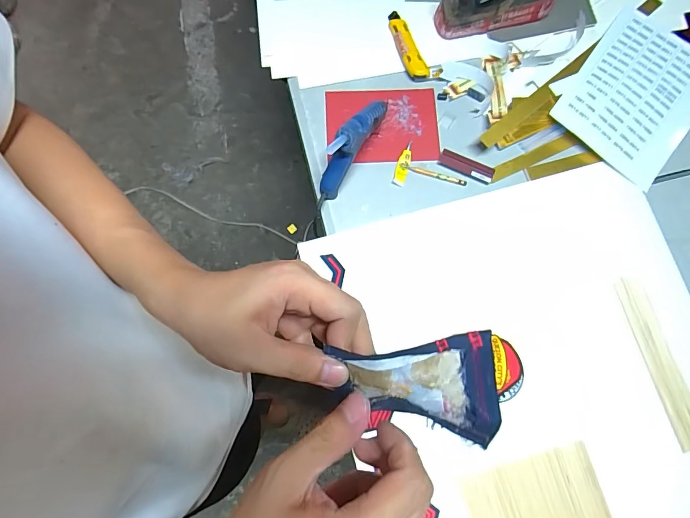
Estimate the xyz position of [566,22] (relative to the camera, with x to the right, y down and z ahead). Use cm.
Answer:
(40.6, -43.3, 73.3)

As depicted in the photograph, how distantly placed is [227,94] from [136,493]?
1.42 metres

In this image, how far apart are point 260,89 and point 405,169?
99.5 centimetres

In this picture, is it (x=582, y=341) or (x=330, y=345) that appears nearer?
(x=330, y=345)

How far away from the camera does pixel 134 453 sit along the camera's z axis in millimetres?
323

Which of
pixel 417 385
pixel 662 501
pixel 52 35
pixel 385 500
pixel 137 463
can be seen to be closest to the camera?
pixel 385 500

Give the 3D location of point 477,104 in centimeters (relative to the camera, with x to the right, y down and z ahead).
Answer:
(23.5, -27.4, 71.3)

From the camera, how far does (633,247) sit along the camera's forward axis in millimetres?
667

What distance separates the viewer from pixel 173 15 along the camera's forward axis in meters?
1.59

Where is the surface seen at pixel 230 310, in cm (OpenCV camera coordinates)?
(-6.8, 3.1, 23.8)

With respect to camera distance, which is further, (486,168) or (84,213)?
(486,168)

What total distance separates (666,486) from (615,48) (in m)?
0.73

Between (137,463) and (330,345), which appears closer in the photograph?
(330,345)

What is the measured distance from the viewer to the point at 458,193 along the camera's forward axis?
2.226 feet

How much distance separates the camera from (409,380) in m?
0.23

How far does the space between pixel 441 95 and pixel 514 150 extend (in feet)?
0.53

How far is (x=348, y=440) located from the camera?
0.695 feet

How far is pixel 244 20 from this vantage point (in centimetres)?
152.0

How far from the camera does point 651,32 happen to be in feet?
2.43

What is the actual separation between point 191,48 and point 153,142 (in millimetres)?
396

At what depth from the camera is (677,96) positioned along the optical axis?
0.71 m

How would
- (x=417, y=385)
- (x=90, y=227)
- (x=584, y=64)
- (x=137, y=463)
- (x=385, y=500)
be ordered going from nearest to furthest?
1. (x=385, y=500)
2. (x=417, y=385)
3. (x=90, y=227)
4. (x=137, y=463)
5. (x=584, y=64)

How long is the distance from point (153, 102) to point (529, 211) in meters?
1.38
